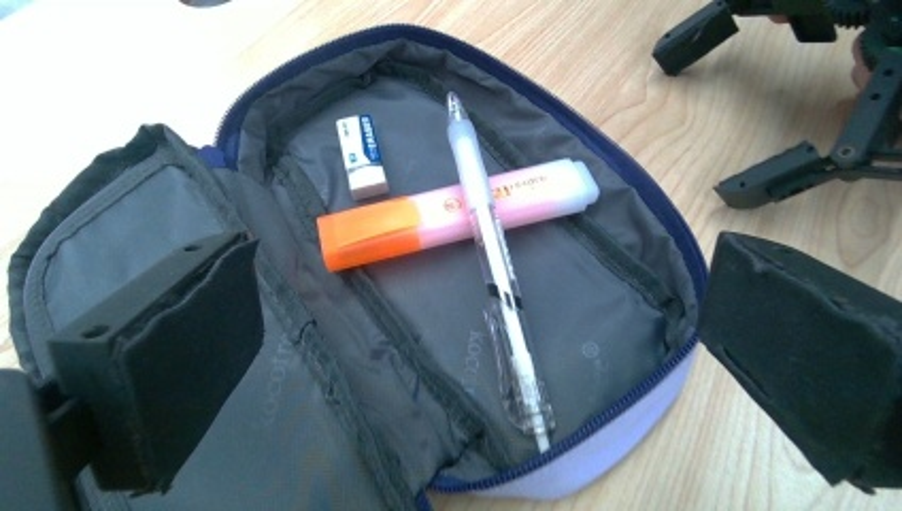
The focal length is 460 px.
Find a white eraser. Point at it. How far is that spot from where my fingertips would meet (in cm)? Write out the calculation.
Where the fingertips would meet: at (492, 263), depth ≈ 11.2 cm
White eraser: at (362, 154), depth ≈ 22.0 cm
Ahead = object depth − fingertip depth = 22.0 − 11.2 = 10.8 cm
Right of the fingertips ≈ -5.2 cm
Down from the fingertips ≈ -5.0 cm
Straight-line distance = √(ahead² + right² + down²) = √(10.8² + (-5.2)² + (-5.0)²) = 13.0 cm
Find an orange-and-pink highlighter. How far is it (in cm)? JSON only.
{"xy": [392, 228], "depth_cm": 18.7}
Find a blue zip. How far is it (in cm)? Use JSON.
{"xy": [379, 35], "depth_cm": 22.5}
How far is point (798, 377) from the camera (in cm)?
7.0
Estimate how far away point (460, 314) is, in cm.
19.3
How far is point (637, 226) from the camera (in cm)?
19.9
